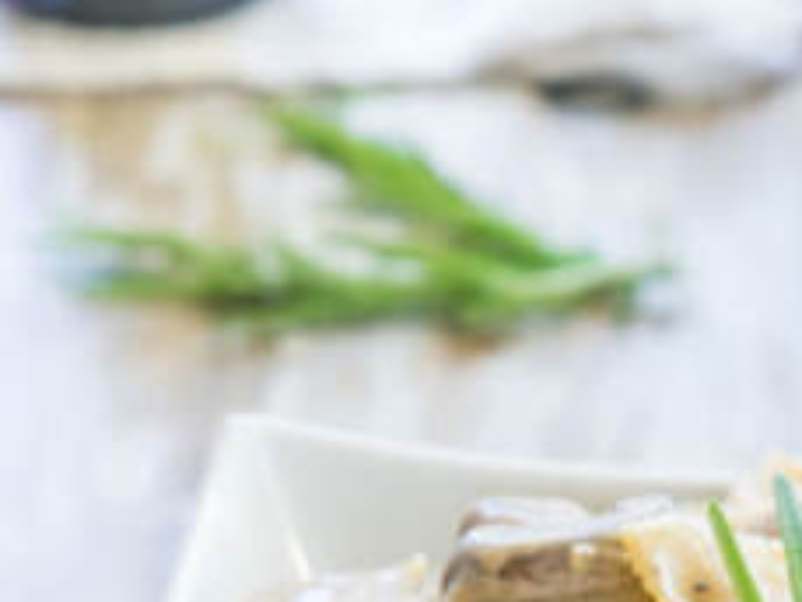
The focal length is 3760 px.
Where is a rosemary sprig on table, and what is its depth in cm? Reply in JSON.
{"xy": [362, 267], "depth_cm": 78.8}
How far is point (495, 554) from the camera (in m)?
0.525
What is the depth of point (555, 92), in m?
0.860
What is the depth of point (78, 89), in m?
0.848
